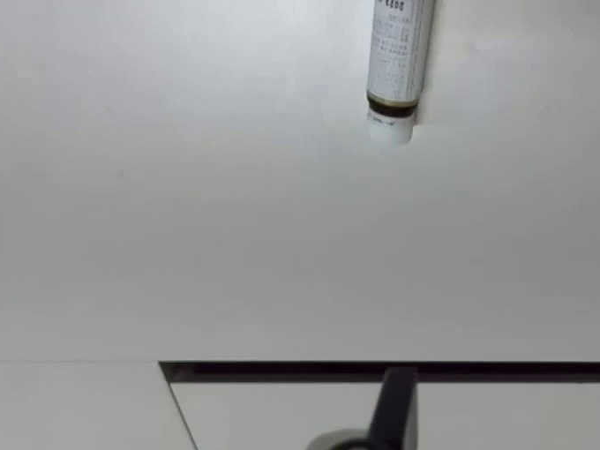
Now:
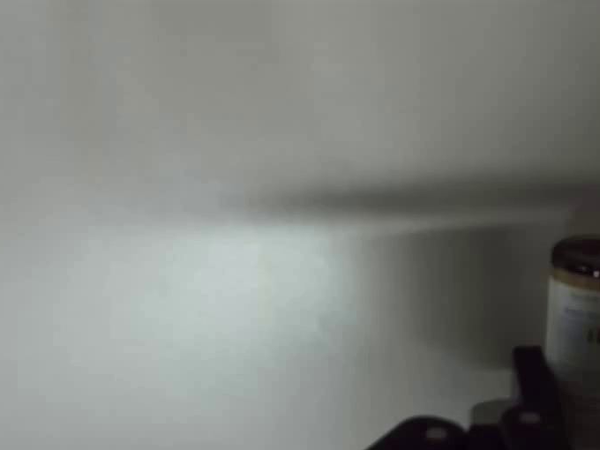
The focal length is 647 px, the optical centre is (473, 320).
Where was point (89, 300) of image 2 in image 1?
out of view
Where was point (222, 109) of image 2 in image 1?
out of view
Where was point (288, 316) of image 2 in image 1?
out of view
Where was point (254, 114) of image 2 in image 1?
out of view
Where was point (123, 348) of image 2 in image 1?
out of view
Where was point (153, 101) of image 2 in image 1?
out of view
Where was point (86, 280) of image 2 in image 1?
out of view
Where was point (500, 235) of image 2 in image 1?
out of view
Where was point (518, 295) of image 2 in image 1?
out of view
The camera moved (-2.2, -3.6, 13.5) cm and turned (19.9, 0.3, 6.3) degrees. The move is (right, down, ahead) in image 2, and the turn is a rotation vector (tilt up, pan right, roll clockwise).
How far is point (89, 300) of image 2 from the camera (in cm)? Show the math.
In image 1: out of view, so can't triangulate
Depth by eye ≈ 16.8 cm
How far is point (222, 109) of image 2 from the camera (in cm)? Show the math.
In image 1: out of view, so can't triangulate
Depth by eye ≈ 15.3 cm
